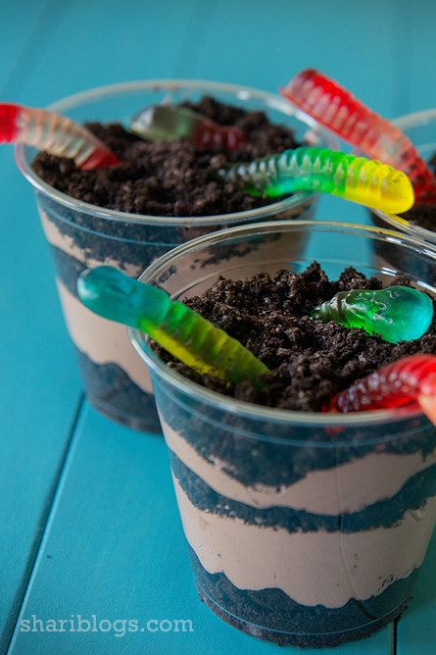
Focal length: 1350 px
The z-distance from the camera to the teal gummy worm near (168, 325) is 31.6 centimeters.
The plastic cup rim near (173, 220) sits 36.8 centimeters from the camera.
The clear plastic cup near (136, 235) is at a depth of 37.5 centimeters.
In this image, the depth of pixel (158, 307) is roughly 31.5 centimeters.
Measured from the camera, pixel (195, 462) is 32.4 centimeters away.
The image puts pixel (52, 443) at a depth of 40.6 centimeters.
